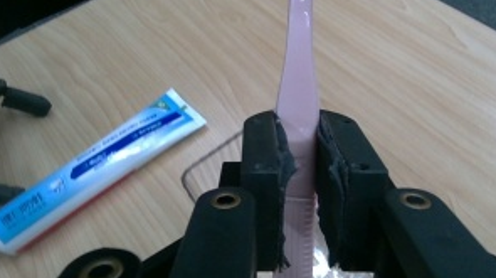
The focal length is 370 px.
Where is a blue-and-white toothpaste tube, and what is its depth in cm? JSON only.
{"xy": [167, 120], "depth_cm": 34.4}
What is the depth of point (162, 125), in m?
0.34
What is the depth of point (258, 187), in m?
0.07
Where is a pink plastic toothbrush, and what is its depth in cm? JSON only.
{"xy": [298, 103], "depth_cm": 9.2}
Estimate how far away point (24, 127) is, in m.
0.37
